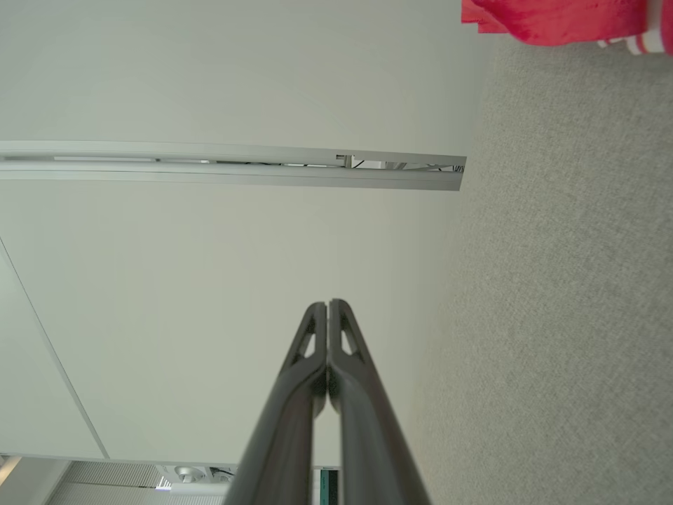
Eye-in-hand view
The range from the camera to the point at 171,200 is 0.728m.
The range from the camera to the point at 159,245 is 0.771m.
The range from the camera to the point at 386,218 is 0.745m.
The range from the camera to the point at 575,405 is 0.188m.
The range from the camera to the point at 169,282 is 0.815m.
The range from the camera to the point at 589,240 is 0.190m.
